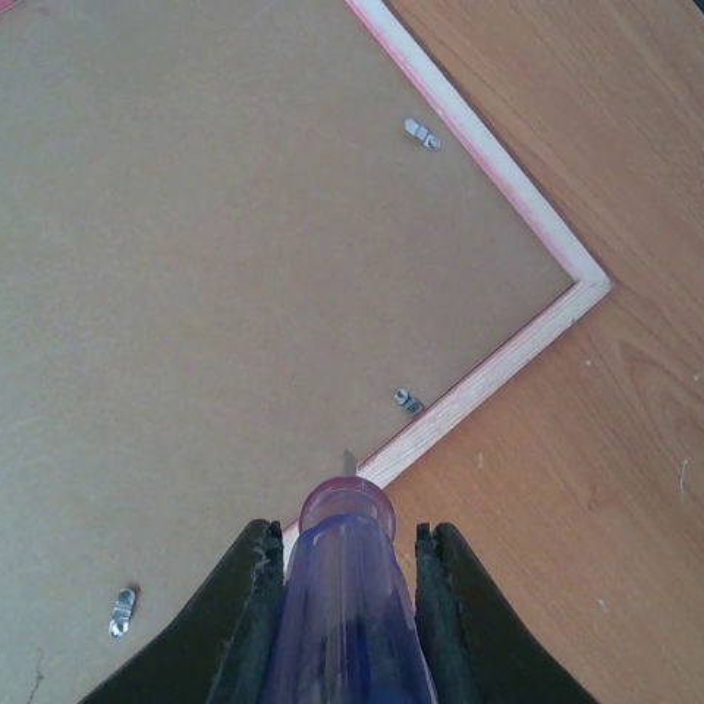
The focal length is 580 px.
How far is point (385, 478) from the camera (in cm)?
29.4
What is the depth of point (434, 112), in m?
0.330
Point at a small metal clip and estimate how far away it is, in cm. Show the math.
Position in the image: (126, 597)
Opposite edges: (116, 637), (129, 586)
Span in the image = sqrt((129 - 116)^2 + (637 - 586)^2) = 53 px
Real span: about 2.4 cm
Depth = focal length * real span / span in the image = 580 * 2.4 / 53 = 26.3 cm
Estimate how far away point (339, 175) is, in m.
0.315
